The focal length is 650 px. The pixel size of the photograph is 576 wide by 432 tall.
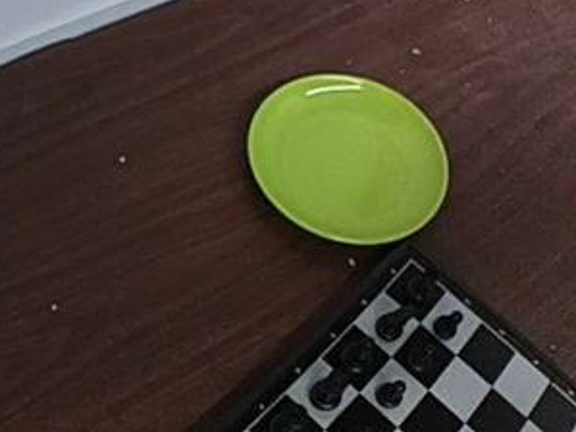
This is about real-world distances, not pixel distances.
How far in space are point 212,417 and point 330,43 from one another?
0.332m

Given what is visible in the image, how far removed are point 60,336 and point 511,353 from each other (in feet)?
0.951

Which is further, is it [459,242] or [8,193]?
[459,242]

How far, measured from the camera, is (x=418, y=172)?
481mm

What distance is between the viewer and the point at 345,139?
1.602 feet

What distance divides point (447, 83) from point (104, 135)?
0.965 feet

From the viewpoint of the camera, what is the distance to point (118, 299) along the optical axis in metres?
0.401

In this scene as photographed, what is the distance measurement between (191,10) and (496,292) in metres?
0.345

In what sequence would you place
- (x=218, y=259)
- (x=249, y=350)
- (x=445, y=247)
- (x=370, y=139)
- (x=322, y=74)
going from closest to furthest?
(x=249, y=350) < (x=218, y=259) < (x=445, y=247) < (x=370, y=139) < (x=322, y=74)

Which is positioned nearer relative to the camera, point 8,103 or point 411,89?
point 8,103

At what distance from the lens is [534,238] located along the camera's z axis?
18.93 inches

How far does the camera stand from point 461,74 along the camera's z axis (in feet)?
1.832

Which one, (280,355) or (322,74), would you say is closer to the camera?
(280,355)

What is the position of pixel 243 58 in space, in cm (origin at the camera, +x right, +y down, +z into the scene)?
(-3.5, -13.0, 52.6)

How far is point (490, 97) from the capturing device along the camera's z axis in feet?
1.807

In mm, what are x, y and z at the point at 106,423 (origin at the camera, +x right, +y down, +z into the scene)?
(-103, 124, 360)

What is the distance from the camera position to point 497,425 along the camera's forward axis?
382 mm

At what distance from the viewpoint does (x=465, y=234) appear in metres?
0.471

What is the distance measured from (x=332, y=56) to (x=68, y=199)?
254mm

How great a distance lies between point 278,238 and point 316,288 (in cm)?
4.4

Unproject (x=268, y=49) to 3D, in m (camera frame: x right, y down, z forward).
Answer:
(-0.015, -0.140, 0.537)

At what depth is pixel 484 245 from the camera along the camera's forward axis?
18.44 inches

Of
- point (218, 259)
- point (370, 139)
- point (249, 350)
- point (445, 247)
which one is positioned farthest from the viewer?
point (370, 139)
